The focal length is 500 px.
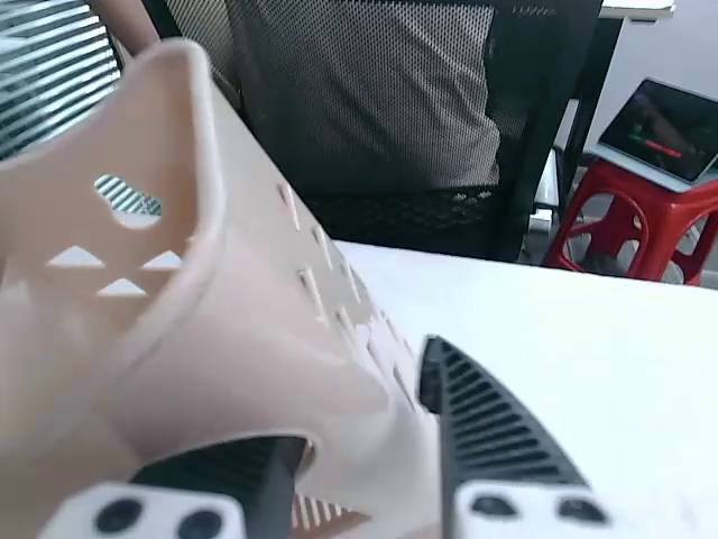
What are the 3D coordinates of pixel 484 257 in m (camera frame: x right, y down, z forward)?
(0.159, -0.017, 0.706)

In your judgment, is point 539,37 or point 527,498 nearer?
point 527,498

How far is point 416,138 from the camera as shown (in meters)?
0.57

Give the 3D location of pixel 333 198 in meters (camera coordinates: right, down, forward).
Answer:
(-0.048, -0.094, 0.659)

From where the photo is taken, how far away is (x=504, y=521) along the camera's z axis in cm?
7.4

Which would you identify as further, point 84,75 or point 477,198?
point 84,75

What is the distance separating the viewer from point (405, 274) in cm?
41.5

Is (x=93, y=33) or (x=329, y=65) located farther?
(x=93, y=33)

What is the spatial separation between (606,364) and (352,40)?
37.6 cm

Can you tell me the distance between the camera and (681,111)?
1.11 metres

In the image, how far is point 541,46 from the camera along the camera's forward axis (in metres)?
0.49

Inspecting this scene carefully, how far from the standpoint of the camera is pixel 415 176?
61.7cm

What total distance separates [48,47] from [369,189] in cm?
65.7

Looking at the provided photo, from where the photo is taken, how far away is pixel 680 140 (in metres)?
1.11

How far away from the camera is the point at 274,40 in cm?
51.8

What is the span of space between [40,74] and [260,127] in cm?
52.6

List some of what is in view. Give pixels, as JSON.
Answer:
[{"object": "basket", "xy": [167, 280]}, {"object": "red stool", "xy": [640, 213]}, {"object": "black mesh chair", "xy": [370, 101]}]

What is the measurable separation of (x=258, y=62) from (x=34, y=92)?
55.6 cm
